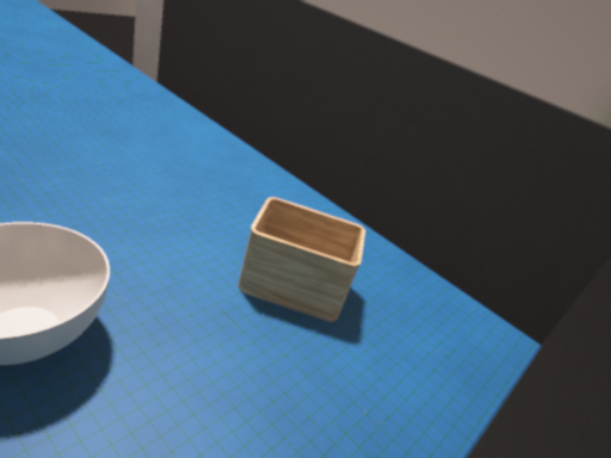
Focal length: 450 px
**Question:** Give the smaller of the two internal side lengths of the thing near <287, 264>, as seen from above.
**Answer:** 5.7 cm

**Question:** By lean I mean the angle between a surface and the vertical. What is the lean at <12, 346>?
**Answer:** 5 deg

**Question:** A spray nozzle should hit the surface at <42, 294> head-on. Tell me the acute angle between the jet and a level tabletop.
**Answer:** 51 deg

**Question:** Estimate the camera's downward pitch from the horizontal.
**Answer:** 32 deg

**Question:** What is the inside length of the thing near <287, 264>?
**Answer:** 8.3 cm

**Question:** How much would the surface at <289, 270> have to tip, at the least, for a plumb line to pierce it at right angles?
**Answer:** 90 deg

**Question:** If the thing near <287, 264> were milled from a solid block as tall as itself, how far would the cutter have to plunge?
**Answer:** 5.7 cm

